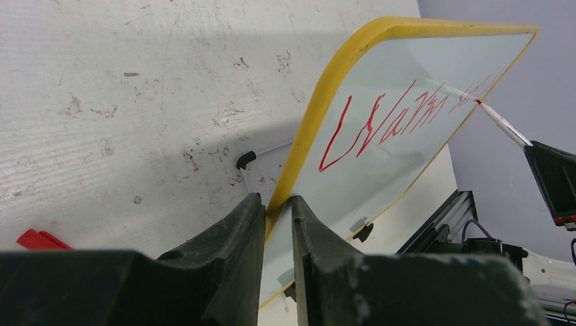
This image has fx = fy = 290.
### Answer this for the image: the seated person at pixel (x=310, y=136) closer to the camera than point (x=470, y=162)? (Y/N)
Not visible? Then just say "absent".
absent

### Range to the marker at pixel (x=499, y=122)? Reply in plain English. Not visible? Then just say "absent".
From the viewpoint of this photo, the marker at pixel (x=499, y=122) is 13.6 in away.

